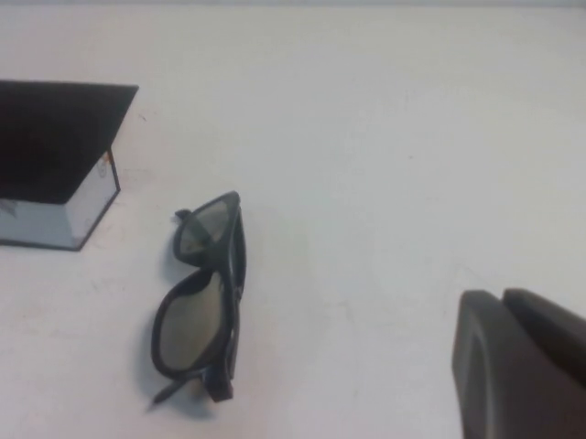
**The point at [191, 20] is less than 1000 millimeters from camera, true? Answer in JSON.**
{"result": true}

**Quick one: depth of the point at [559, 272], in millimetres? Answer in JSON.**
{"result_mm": 324}

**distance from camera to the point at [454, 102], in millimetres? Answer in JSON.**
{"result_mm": 497}

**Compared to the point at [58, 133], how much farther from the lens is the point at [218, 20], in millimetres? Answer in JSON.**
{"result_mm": 304}

